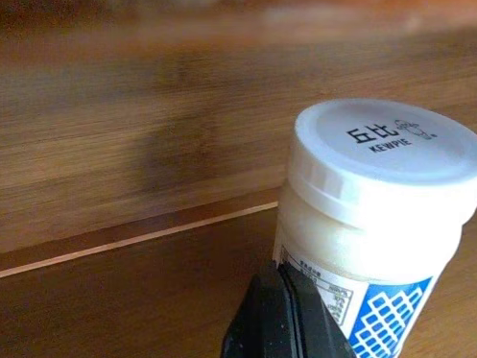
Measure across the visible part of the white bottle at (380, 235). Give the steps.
Physical span ≈ 5.0 cm
Edge pixels: (283, 188), (443, 266)
Span in the image = √((443 - 283)² + (266 - 188)²) = 178 px
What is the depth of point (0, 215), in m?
0.181
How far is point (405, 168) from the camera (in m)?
0.092
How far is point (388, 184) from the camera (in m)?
0.085
